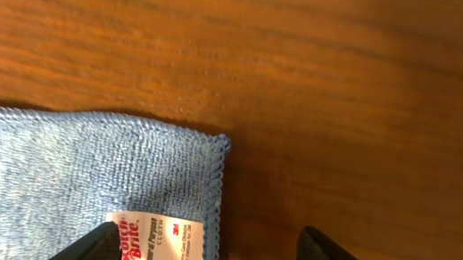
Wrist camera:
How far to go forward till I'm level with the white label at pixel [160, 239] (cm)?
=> The fingertips would draw even with the white label at pixel [160, 239] after a forward move of 1.0 cm.
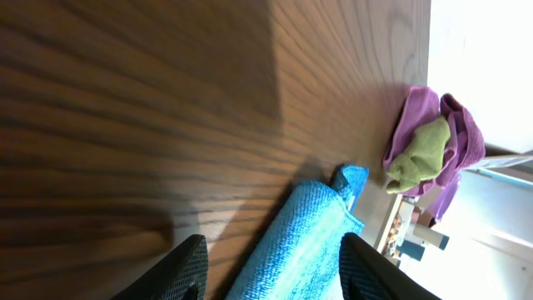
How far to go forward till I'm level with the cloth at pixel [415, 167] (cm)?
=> The fingertips would draw even with the cloth at pixel [415, 167] after a forward move of 27.7 cm.
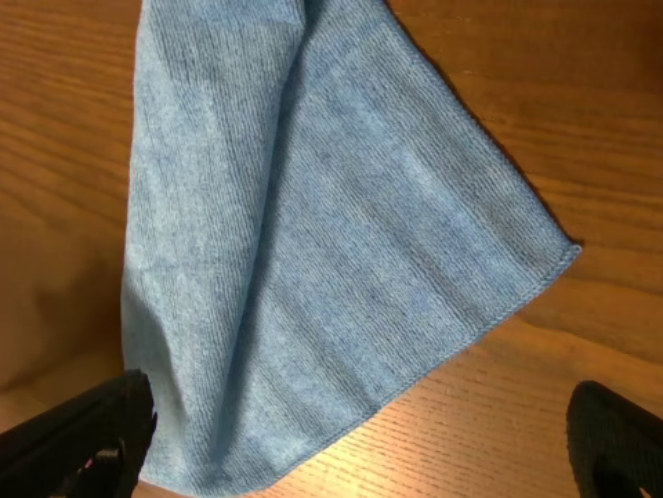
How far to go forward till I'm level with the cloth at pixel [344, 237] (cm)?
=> The fingertips would draw even with the cloth at pixel [344, 237] after a forward move of 14.0 cm.
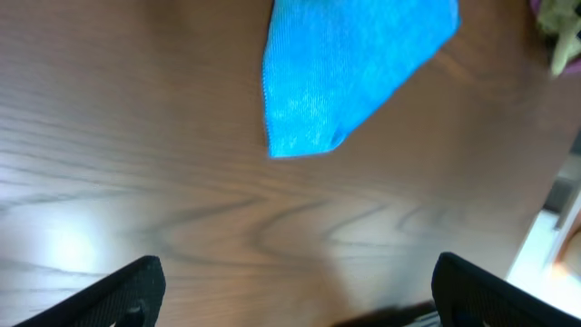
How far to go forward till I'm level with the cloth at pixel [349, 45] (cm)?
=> The fingertips would draw even with the cloth at pixel [349, 45] after a forward move of 22.1 cm.
